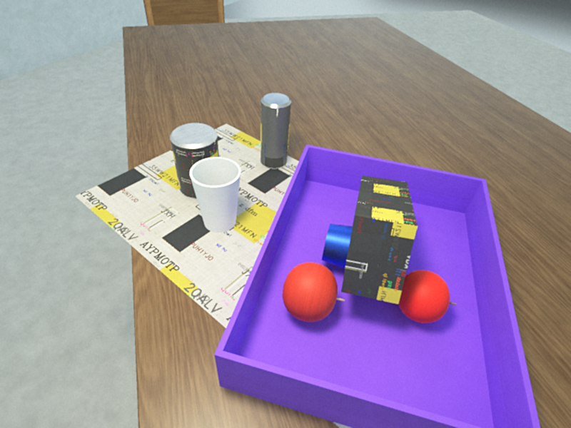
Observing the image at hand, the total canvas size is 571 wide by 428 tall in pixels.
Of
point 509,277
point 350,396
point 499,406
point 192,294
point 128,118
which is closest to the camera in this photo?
point 350,396

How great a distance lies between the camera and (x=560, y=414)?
1.330 feet

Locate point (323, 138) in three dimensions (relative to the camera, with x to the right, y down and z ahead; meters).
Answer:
(0.084, -0.168, 0.806)

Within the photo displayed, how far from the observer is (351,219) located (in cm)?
61.3

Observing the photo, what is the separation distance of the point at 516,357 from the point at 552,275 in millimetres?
248

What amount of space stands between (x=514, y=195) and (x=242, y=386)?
610mm

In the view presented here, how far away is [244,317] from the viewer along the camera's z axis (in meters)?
0.424

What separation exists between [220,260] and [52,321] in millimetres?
1276

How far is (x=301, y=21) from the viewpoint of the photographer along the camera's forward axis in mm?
1434

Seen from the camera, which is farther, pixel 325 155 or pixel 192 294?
pixel 325 155

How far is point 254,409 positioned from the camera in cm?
39.1

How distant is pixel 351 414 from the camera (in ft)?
1.187

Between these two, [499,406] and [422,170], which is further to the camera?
[422,170]

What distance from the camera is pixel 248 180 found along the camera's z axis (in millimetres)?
680

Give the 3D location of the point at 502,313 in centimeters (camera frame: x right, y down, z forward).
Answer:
(25.2, 11.6, 42.4)

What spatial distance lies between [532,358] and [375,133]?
0.537 metres

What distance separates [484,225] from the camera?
1.770ft
